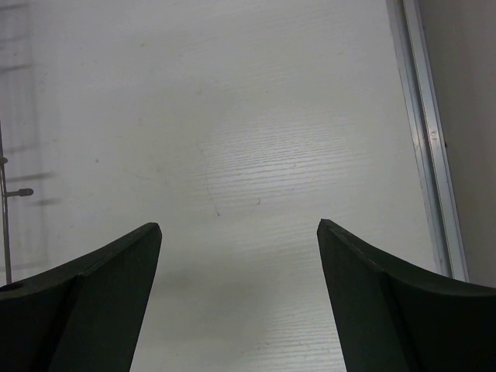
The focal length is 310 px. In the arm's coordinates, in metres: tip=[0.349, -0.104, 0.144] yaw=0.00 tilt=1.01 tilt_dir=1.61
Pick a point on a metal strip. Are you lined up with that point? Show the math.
Metal strip: at (404, 11)
Spot straight below the gripper: (254, 229)
Error right in the image ≈ 0.150 m
Error up in the image ≈ 0.210 m
Image right, in the arm's axes = (cos(yaw), sin(yaw)) = (cos(0.00), sin(0.00)) = (1.000, 0.000)
Image up, in the arm's axes = (-sin(yaw), cos(yaw)) = (0.000, 1.000)
Move = error right × image right + error up × image up = 0.150 × (1.000, 0.000) + 0.210 × (0.000, 1.000) = (0.150, 0.210) m
Goal = tip + move = (0.349, -0.104) + (0.150, 0.210) = (0.499, 0.106) m
Length of the move = √(0.150² + 0.210²) = 0.258 m
Lined up (within 0.02 m)? 0.258 ≥ 0.02, so no
